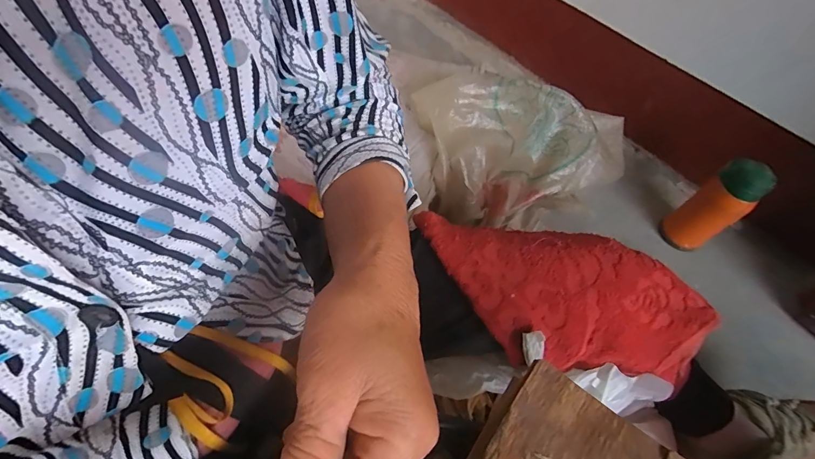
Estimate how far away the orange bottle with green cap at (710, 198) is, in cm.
74.6
